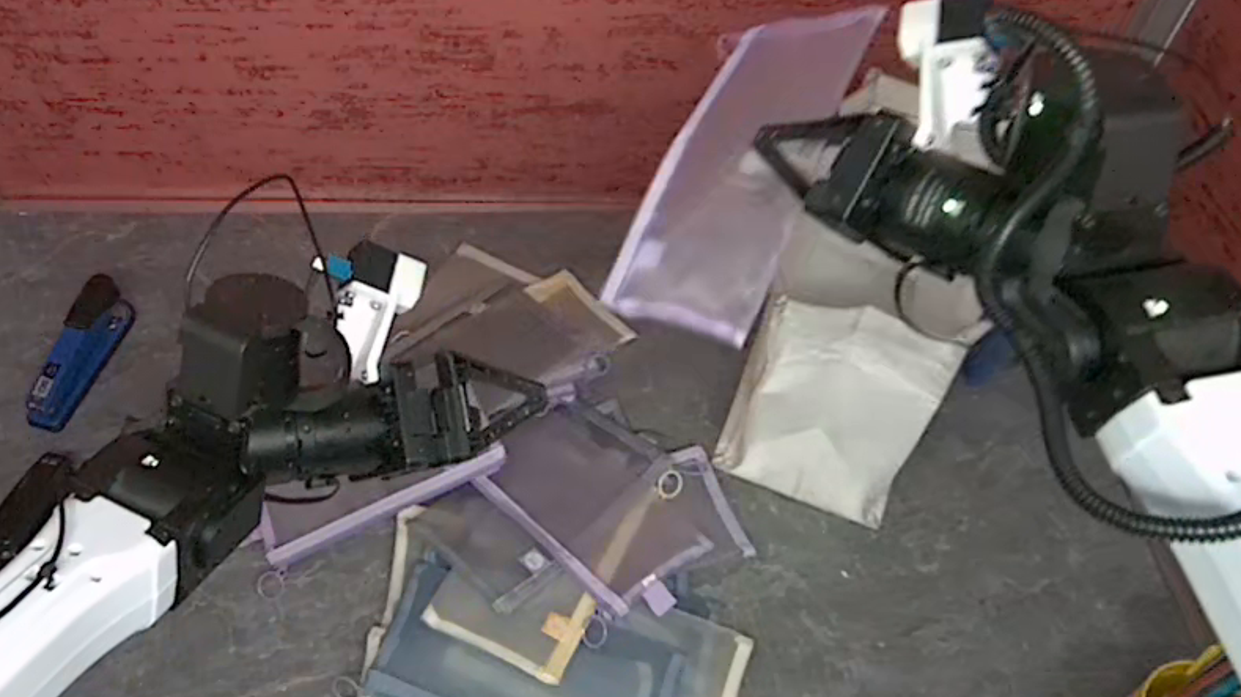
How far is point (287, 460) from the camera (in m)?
0.658
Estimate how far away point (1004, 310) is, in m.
0.529
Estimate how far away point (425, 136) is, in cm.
118.1
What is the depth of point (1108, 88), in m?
0.511
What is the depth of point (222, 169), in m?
1.229
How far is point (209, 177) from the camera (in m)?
1.234
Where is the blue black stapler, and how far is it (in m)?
(98, 313), 1.081 m
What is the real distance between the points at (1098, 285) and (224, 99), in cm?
84.8
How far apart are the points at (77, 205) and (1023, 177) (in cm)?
100.0
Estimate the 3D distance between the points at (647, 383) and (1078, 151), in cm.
61.4
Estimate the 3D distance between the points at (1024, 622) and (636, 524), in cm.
33.0
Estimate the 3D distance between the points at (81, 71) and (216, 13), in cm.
16.0
